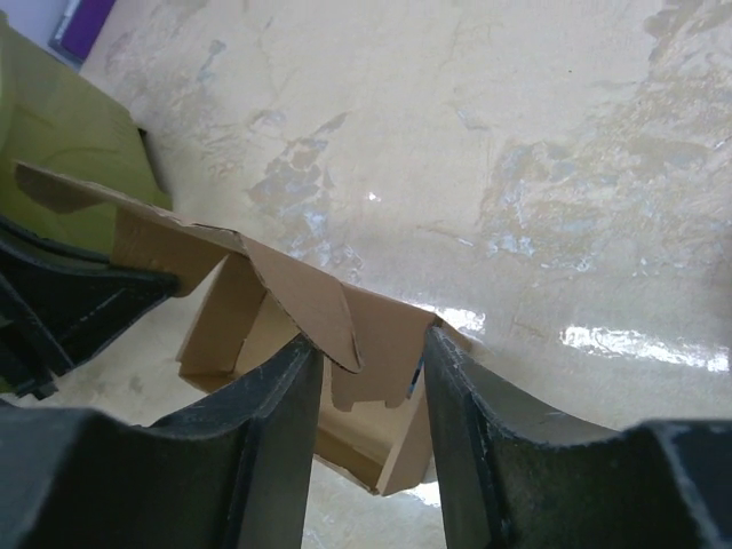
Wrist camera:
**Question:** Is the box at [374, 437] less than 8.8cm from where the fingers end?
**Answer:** No.

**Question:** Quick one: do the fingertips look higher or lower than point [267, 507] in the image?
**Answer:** Higher.

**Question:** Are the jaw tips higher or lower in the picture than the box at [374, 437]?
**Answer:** Higher.

